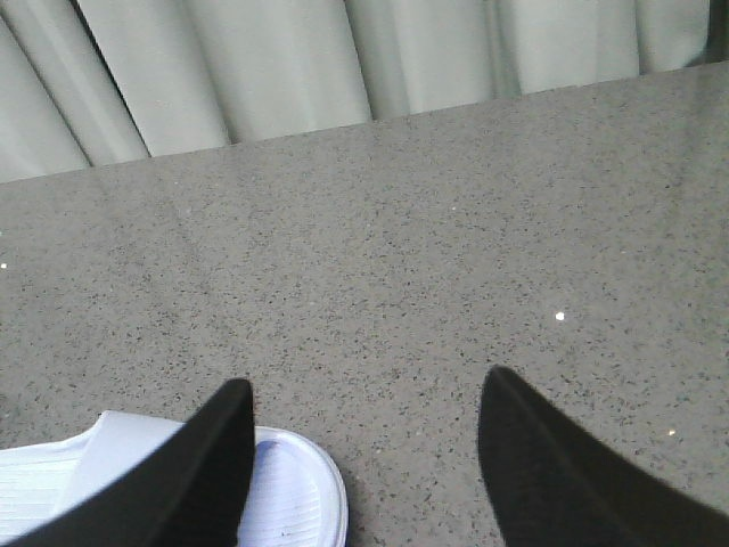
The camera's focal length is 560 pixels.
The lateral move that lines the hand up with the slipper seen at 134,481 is 3 cm to the left.
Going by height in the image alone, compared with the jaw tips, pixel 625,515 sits lower.
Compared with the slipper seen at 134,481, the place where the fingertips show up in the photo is higher.
